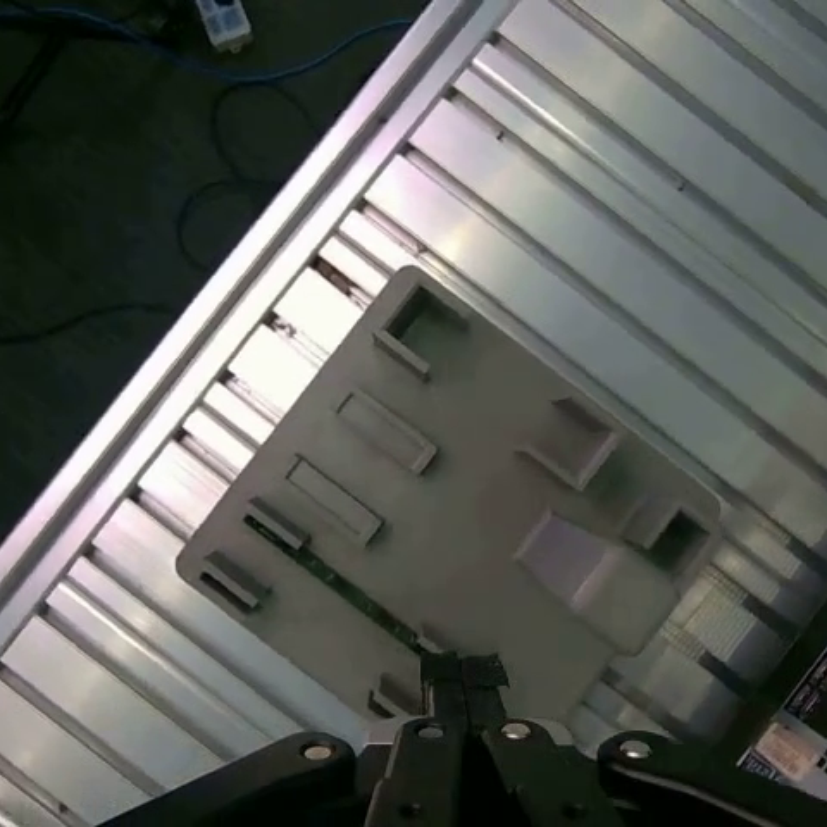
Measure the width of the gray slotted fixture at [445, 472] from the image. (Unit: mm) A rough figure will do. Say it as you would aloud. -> Two hundred fifteen millimetres.
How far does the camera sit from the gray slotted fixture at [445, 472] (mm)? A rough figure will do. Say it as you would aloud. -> Three hundred sixty-one millimetres.
